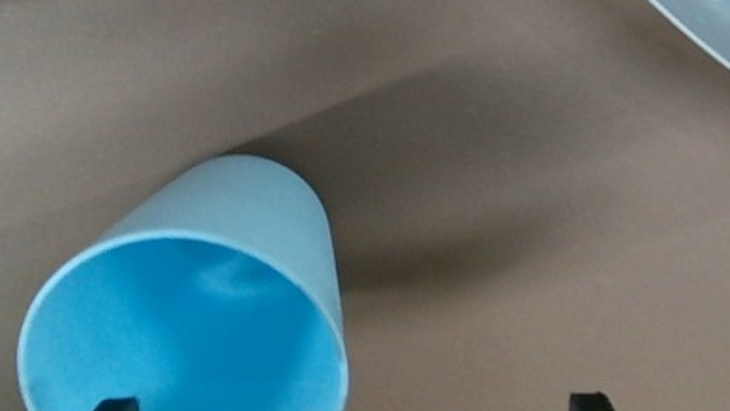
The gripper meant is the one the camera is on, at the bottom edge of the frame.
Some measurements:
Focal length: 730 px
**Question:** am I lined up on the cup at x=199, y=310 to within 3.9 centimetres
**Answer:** No

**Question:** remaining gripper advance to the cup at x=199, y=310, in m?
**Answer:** Estimated 0.07 metres.

